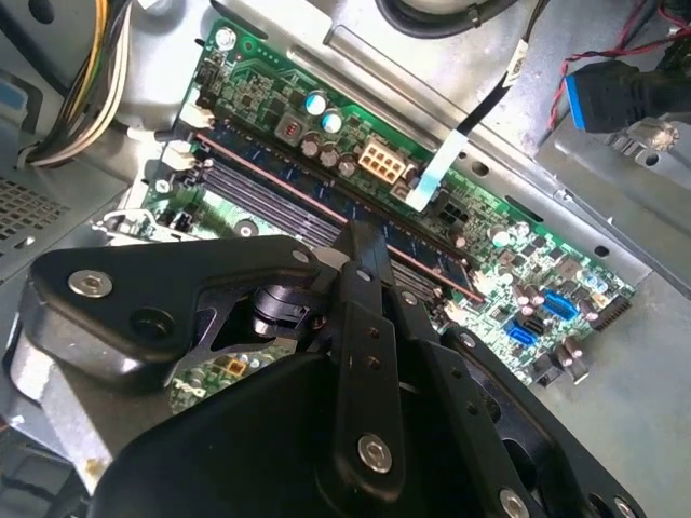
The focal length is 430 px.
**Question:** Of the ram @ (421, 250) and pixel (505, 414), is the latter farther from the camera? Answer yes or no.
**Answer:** No.

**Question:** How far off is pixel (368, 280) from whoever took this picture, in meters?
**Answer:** 0.12 meters.

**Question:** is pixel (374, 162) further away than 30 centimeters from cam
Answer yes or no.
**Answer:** No.

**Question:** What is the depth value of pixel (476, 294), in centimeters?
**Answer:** 19 centimeters.

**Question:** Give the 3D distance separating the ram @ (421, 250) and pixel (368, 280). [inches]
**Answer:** 3 inches.

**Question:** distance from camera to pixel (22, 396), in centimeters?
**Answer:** 7 centimeters.

